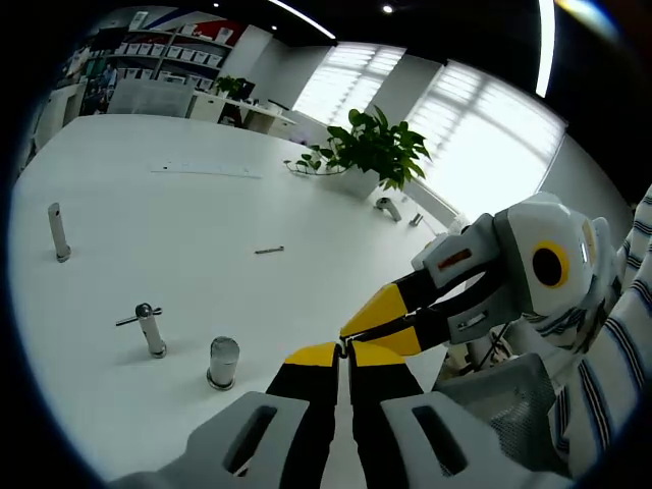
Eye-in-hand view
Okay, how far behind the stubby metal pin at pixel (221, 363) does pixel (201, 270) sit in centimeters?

11.2cm

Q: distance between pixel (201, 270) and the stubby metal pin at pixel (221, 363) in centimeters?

15.1cm

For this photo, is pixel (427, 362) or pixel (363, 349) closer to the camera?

pixel (363, 349)

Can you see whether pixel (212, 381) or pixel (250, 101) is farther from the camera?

pixel (250, 101)

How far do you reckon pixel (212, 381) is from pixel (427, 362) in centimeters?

30.0cm

